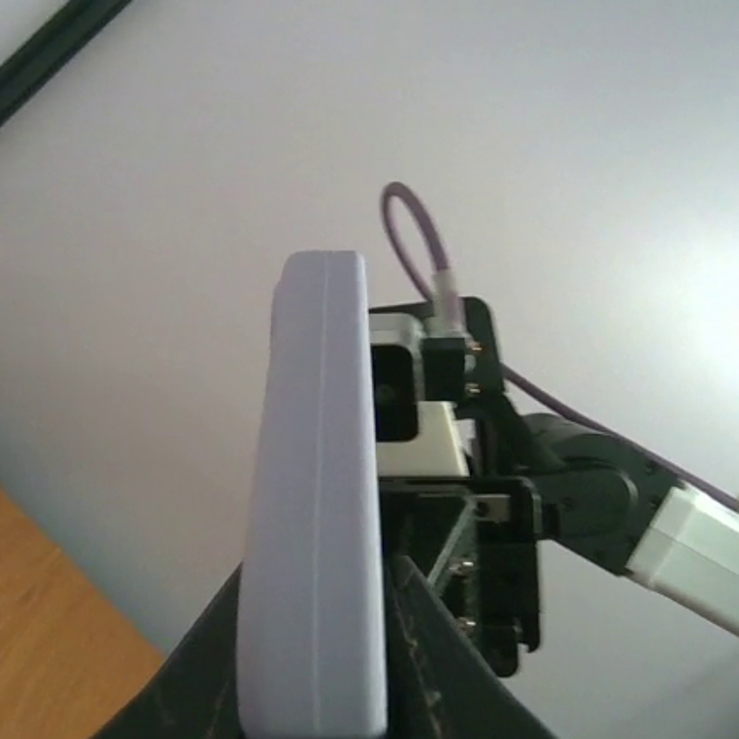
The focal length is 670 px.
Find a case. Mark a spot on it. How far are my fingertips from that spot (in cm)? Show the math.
Where the fingertips would meet: pixel (324, 597), depth ≈ 9.5 cm
Case: pixel (318, 487), depth ≈ 7.2 cm
Forward = object depth − fingertip depth = 7.2 − 9.5 = -2.3 cm
Right of the fingertips ≈ -0.1 cm
Down from the fingertips ≈ -2.0 cm
Straight-line distance = √(forward² + right² + down²) = √((-2.3)² + (-0.1)² + (-2.0)²) = 3.0 cm
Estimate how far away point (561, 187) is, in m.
0.66
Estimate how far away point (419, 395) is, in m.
0.23
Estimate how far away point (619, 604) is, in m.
0.67
